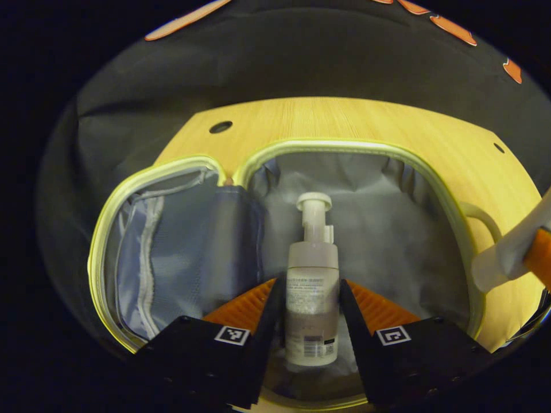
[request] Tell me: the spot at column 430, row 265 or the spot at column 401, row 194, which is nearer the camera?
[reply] spot at column 430, row 265
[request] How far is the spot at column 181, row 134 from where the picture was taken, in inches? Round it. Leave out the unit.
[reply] 15
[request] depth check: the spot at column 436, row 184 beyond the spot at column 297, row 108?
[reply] no
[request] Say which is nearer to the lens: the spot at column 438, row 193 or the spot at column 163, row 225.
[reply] spot at column 438, row 193
